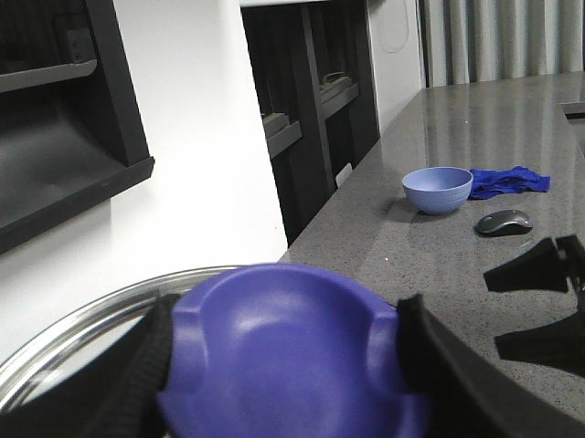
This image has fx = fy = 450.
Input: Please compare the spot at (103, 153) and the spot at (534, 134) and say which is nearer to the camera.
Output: spot at (103, 153)
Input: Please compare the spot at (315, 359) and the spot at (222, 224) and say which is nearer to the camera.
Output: spot at (315, 359)
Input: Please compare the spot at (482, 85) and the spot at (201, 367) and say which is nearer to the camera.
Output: spot at (201, 367)
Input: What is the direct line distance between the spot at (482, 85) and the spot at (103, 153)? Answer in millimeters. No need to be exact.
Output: 2175
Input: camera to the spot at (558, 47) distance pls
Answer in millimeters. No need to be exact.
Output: 2147
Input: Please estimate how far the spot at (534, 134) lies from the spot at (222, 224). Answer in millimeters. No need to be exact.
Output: 1077
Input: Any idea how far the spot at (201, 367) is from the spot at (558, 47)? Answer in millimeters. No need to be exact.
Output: 2537
